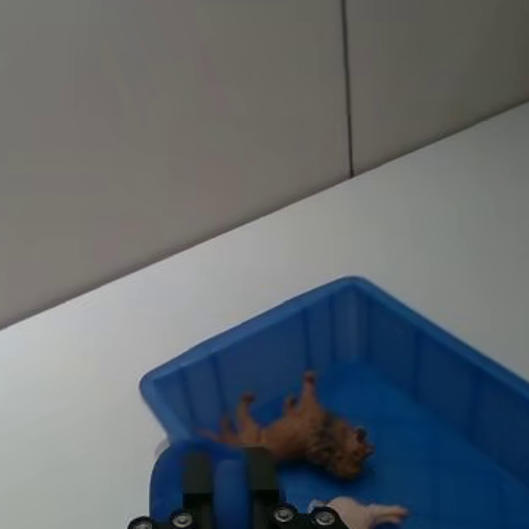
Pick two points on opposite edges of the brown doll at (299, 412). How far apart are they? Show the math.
Actual size ~ 6.0 cm
Opposite edges: (284, 460), (313, 373)
Apparent size = sqrt((313 - 284)**2 + (460 - 373)**2) = 92 px
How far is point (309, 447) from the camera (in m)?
0.341
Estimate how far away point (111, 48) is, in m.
0.499
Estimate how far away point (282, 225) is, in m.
0.630
